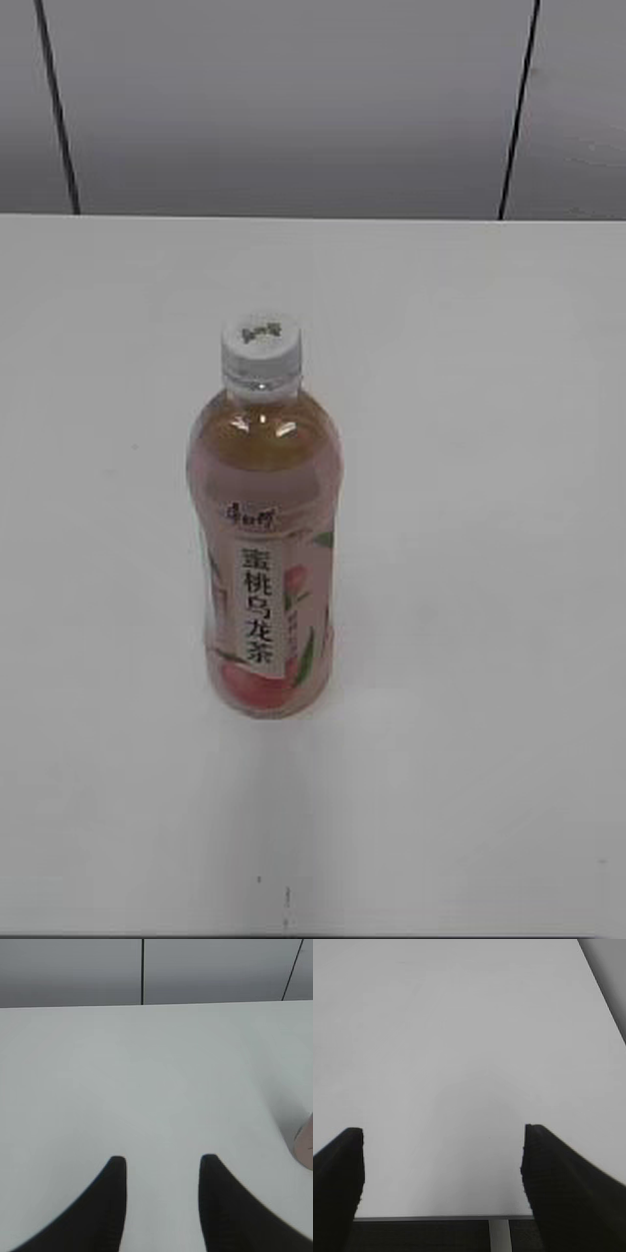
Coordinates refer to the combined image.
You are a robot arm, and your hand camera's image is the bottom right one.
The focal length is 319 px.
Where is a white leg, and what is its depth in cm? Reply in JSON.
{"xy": [499, 1236], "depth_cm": 115.7}
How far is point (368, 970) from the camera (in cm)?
56.8
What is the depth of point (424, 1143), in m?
0.376
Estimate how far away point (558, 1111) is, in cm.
40.5
